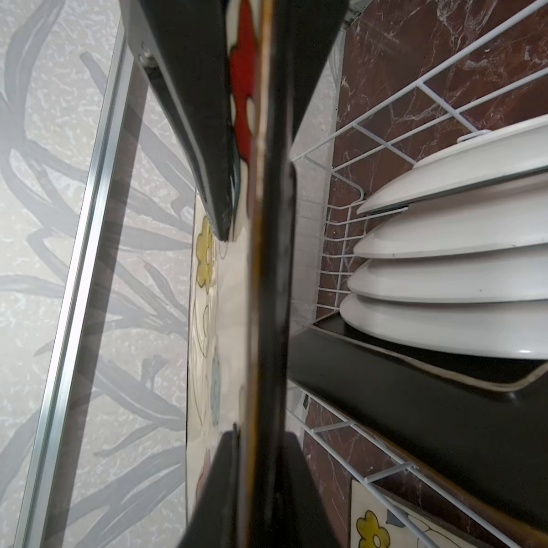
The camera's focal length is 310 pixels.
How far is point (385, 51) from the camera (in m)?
0.498
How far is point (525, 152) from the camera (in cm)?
13.4
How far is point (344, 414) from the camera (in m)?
0.151
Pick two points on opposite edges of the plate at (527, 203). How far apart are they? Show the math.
Real size: about 2.8 cm
Edges: (523, 178), (534, 244)
Size in pixels = sqrt((534 - 523)^2 + (244 - 178)^2) = 67 px
